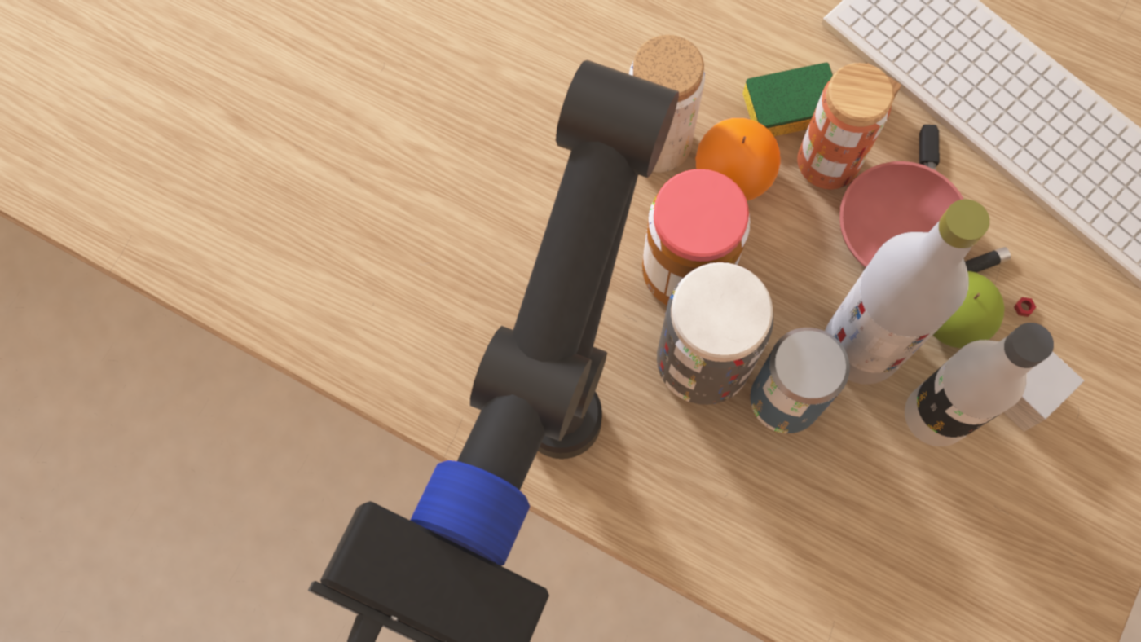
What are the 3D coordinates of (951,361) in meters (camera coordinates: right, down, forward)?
(0.310, 0.033, 0.914)

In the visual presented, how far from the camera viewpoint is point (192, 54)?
115.9 centimetres

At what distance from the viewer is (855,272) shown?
1.08 metres

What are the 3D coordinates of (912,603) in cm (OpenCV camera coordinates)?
(29.9, 24.7, 98.3)

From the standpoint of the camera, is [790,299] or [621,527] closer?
[621,527]

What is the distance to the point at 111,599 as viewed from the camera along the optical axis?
5.258ft

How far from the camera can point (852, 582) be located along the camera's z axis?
0.99 m

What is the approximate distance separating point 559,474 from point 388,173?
0.35m

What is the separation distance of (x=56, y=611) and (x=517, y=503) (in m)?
1.21

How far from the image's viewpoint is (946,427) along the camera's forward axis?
3.163 ft

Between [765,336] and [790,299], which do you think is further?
[790,299]

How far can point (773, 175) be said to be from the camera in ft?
3.46

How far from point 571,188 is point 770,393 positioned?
0.35 meters

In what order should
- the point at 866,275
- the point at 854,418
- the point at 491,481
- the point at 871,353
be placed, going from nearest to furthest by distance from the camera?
the point at 491,481 < the point at 866,275 < the point at 871,353 < the point at 854,418

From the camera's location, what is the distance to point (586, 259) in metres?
0.69

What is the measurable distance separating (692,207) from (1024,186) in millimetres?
371

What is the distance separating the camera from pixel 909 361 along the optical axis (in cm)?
105.0
